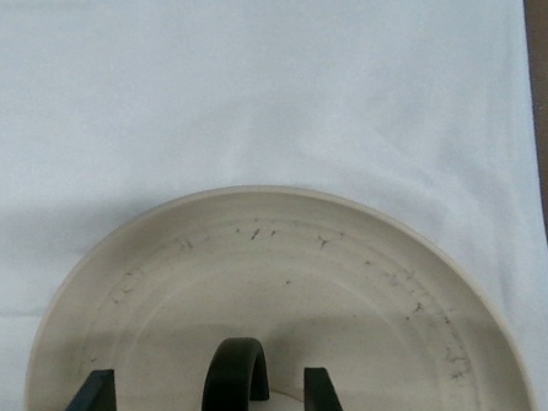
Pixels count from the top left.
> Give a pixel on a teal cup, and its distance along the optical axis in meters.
I can't find the teal cup in this picture.
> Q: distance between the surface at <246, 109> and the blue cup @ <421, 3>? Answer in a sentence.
I can't find the blue cup in this picture.
> Depth to the surface at <92, 91>, please. Answer in a sentence.
In camera coordinates, the surface at <92, 91> has a depth of 0.225 meters.
> What's the distance from my viewpoint to the surface at <58, 319>? Answer in a sentence.
The distance between the lens and the surface at <58, 319> is 0.216 meters.
> Locate a gray plate and estimate the distance from the camera (meters).
<337, 274>, 0.214 meters
